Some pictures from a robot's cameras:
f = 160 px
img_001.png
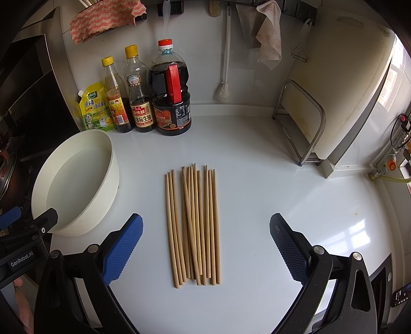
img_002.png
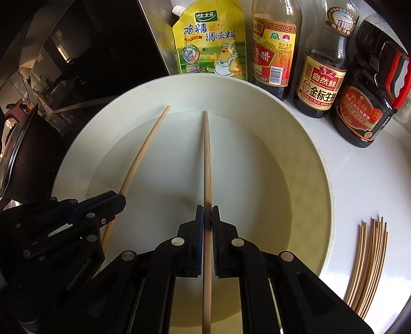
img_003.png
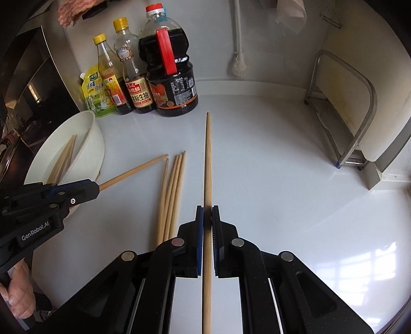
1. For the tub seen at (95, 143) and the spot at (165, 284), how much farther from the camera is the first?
19.4 centimetres
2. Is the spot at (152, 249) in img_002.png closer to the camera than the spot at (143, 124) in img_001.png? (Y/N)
Y
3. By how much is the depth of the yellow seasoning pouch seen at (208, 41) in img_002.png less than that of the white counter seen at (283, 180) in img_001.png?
15.8 centimetres
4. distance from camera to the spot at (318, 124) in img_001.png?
28.1 centimetres
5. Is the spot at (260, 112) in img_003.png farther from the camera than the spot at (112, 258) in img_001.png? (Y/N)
Y
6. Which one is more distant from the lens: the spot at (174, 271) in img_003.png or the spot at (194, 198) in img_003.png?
the spot at (194, 198) in img_003.png
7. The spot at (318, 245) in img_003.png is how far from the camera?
16.1 centimetres
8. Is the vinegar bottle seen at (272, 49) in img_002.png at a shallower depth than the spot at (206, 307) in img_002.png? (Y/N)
N
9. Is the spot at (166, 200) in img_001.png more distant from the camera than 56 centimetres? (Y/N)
N
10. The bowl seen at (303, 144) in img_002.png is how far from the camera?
10.6 centimetres
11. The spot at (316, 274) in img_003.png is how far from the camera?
14.0 centimetres
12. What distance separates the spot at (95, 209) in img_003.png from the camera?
22.7 centimetres
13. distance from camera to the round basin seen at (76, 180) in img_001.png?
30.7 centimetres
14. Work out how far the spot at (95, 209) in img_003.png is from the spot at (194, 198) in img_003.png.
18.5 centimetres
